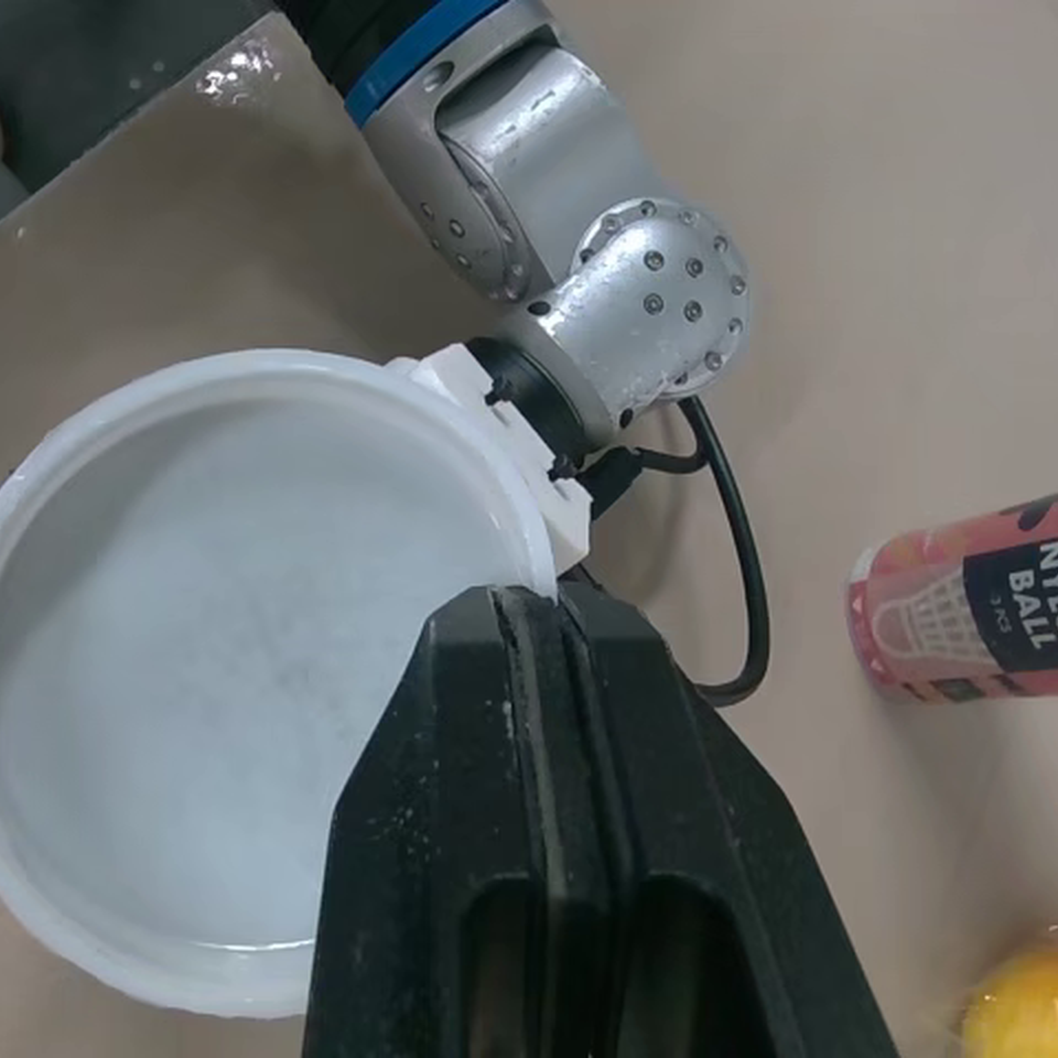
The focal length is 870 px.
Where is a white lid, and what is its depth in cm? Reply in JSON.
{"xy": [188, 600], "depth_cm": 10.8}
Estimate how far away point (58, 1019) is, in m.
0.20
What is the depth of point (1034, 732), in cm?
34.3
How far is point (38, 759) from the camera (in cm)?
9.8
